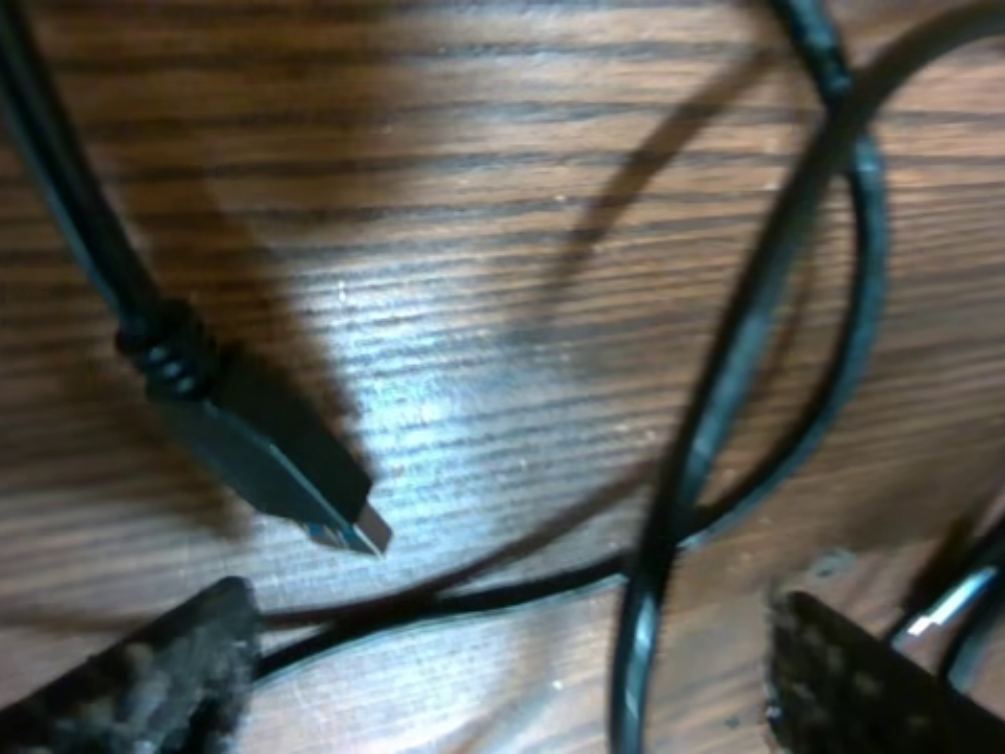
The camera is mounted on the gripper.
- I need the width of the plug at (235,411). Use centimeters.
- 1.5 cm.
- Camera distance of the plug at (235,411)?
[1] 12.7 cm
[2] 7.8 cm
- [2]
